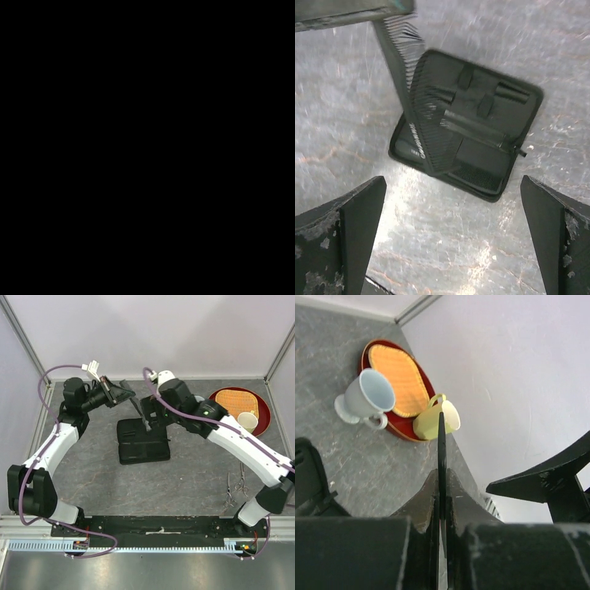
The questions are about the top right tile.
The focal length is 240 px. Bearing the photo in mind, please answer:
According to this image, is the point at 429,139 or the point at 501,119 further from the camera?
the point at 429,139

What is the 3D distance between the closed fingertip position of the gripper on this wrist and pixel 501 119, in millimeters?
286

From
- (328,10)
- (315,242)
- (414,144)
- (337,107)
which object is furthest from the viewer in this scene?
(337,107)

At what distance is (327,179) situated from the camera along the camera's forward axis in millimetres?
476

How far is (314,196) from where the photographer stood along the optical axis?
477mm

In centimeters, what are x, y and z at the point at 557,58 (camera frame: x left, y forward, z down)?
(-20.9, 42.2, -16.2)

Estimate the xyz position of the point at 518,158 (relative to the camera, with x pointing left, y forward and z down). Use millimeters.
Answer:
(-135, 419, 19)

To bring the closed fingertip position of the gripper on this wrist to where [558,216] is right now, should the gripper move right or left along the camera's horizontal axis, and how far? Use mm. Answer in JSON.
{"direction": "right", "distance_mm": 40}

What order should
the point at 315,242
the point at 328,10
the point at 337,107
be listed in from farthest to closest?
the point at 337,107
the point at 328,10
the point at 315,242

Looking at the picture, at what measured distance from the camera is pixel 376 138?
46.6cm

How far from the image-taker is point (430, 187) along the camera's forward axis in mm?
441

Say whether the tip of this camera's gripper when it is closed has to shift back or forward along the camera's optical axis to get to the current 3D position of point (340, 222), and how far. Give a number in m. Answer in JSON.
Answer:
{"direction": "back", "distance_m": 0.055}

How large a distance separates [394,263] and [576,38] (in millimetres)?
526

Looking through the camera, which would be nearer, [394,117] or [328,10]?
[328,10]

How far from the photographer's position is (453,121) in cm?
43.4

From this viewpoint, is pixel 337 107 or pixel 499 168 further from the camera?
pixel 337 107

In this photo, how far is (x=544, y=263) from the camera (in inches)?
4.28

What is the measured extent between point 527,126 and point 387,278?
1.207 feet

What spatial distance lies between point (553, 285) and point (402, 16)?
16.0 cm

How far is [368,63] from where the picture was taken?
1.582 ft

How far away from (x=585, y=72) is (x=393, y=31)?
1.284 ft

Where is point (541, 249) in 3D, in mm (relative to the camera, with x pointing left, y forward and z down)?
(-48, 114, 50)

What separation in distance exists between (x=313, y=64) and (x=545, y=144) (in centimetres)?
48.4

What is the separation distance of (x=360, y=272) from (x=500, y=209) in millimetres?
339

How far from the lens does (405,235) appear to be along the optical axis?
0.441m

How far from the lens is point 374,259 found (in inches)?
17.61

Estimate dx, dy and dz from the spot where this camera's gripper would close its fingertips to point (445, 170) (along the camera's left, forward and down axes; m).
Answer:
(0.000, 0.277, 0.020)
